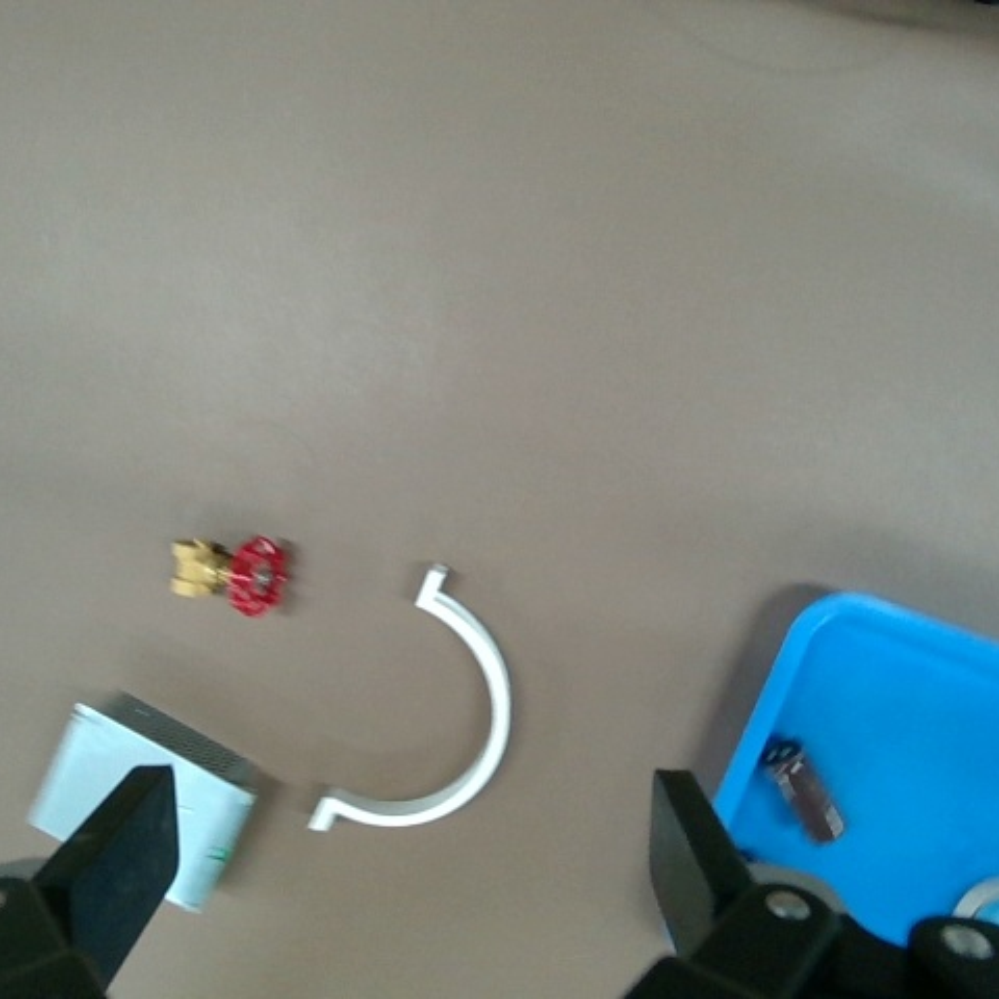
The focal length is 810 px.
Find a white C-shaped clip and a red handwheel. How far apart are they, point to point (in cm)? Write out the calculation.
White C-shaped clip: pixel (340, 802), depth ≈ 54.3 cm
Red handwheel: pixel (257, 581), depth ≈ 51.3 cm
Difference in the image plane ≈ 15.9 cm
Depth difference = 54.3 - 51.3 = 3.0 cm
Straight-line distance = √(difference in the image plane² + depth difference²) = √(15.9² + 3.0²) = 16.2 cm
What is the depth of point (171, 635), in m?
0.562
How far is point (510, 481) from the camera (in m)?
0.527
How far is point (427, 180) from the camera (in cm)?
51.2
